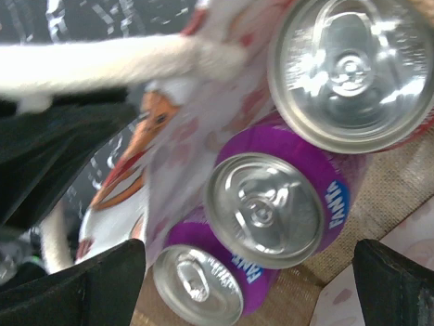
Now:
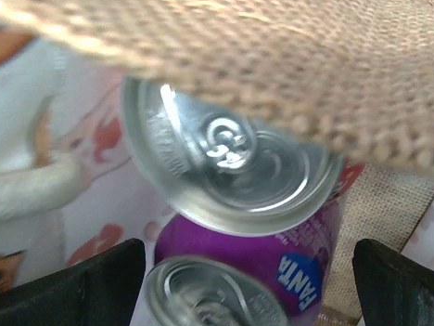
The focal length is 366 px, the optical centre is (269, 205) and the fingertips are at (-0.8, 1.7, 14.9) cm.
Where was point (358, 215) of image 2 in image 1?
[364, 192]
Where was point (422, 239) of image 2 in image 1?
[409, 227]
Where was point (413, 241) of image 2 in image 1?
[400, 228]
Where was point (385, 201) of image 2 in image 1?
[391, 187]
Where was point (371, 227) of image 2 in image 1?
[370, 206]
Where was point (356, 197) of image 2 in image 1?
[368, 177]
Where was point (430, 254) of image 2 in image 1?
[413, 240]
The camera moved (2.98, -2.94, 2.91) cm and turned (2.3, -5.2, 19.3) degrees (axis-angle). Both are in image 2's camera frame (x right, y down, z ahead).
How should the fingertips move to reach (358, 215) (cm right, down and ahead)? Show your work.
In image 1: (364, 192)
Lens distortion: small
Corrected for the turn = (364, 192) rotated by (-2.3, 5.2, -19.3) degrees = (392, 169)
Parallax in y = 169 - 215 = -46 px
Pixels from centre = 169 - 205 = -36 px
Depth = (focal length * move down - pixels from centre * move ahead) / parallax = (366 * (-2.94) - (-36) * 2.91) / (-46) = (-1076.04 - (-104.76)) / (-46) = -971.28 / (-46) = 21.1 cm
Right of the camera = (x - centre x) * depth / focal length = (358 - 269) * 21.1 / 366 = 5.1 cm
Down from the camera = (y - centre y) * depth / focal length = (215 - 205) * 21.1 / 366 = 0.6 cm
Offset = (right, down, depth) - fingertips = (5.1, 0.6, 21.1) - (-0.8, 1.7, 14.9) = (5.9, -1.1, 6.2) cm
Would closing now pinch that exact spot? no
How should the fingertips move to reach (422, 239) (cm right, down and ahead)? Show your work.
In image 1: (409, 227)
Lens distortion: small
Corrected for the turn = (409, 227) rotated by (-2.3, 5.2, -19.3) degrees = (450, 187)
Parallax in y = 187 - 239 = -52 px
Pixels from centre = 187 - 205 = -18 px
Depth = (focal length * move down - pixels from centre * move ahead) / parallax = (366 * (-2.94) - (-18) * 2.91) / (-52) = (-1076.04 - (-52.38)) / (-52) = -1023.66 / (-52) = 19.7 cm
Right of the camera = (x - centre x) * depth / focal length = (422 - 269) * 19.7 / 366 = 8.2 cm
Down from the camera = (y - centre y) * depth / focal length = (239 - 205) * 19.7 / 366 = 1.8 cm
Offset = (right, down, depth) - fingertips = (8.2, 1.8, 19.7) - (-0.8, 1.7, 14.9) = (9.0, 0.1, 4.8) cm
Would closing now pinch that exact spot? no
